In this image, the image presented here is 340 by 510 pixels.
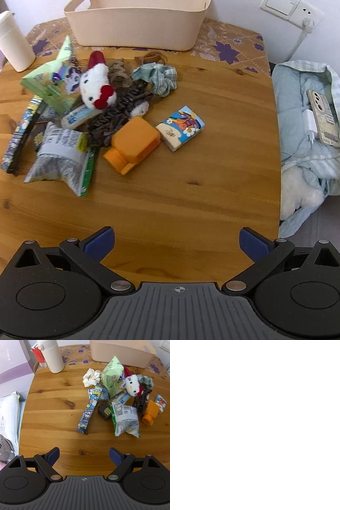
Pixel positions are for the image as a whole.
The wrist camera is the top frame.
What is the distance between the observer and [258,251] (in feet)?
0.299

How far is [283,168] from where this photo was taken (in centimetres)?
38.7

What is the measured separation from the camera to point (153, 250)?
264 millimetres

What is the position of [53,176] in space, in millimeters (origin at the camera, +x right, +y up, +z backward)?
(-176, -8, -251)

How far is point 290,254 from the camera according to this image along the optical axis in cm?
6.8

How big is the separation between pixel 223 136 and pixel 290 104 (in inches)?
10.07

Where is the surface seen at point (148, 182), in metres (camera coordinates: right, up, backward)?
(-0.033, -0.018, -0.288)

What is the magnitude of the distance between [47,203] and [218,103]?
0.345 m

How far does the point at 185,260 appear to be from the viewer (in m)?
0.263

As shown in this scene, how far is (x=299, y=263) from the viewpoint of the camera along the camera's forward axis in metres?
0.068

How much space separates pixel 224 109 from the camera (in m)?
0.327

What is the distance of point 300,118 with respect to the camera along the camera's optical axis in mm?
384

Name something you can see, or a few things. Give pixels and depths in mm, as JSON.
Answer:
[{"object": "beige bin", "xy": [136, 22], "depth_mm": 269}, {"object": "phone", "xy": [323, 117], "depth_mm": 354}, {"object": "colourful tissue pack", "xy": [181, 127], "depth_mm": 291}, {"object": "orange block", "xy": [132, 144], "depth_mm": 265}]

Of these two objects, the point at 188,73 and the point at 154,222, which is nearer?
the point at 154,222

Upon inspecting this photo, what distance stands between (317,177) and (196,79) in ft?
1.171

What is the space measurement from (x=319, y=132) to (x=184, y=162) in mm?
342

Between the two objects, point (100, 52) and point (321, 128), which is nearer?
point (100, 52)
